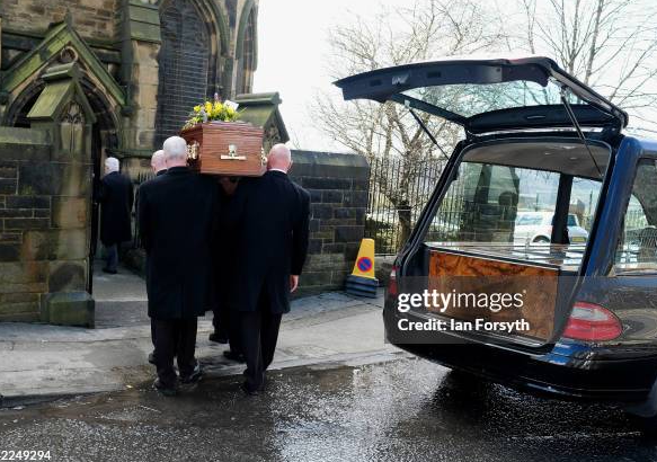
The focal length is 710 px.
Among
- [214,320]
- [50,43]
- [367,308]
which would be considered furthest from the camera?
[50,43]

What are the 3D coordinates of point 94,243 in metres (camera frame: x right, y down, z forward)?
(-3.27, 0.18, 9.85)

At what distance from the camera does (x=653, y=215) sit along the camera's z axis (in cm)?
497

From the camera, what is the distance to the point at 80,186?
24.2 feet

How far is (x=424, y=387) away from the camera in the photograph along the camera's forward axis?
19.7 feet

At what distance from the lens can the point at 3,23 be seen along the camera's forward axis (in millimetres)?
13519

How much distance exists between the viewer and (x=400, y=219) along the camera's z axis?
482 inches

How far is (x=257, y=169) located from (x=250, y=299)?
3.31ft

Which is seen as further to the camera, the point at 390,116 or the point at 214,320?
the point at 390,116

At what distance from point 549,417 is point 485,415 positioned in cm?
51

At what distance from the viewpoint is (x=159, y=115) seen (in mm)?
15974

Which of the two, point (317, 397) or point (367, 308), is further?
point (367, 308)

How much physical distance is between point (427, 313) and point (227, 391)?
1707 mm

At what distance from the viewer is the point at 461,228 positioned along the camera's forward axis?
6.81 meters

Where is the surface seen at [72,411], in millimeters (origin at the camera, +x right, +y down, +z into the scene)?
(-1781, 1260, 4914)

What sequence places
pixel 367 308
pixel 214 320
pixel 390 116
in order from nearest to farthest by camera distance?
pixel 214 320, pixel 367 308, pixel 390 116

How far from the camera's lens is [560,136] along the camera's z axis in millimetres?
5326

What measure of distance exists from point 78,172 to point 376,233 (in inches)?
227

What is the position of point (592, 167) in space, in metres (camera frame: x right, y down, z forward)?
(2.32, -0.56, 6.24)

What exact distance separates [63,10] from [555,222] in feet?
37.4

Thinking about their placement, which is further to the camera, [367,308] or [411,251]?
[367,308]

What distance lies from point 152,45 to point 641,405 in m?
12.4

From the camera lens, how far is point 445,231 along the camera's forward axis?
645 centimetres
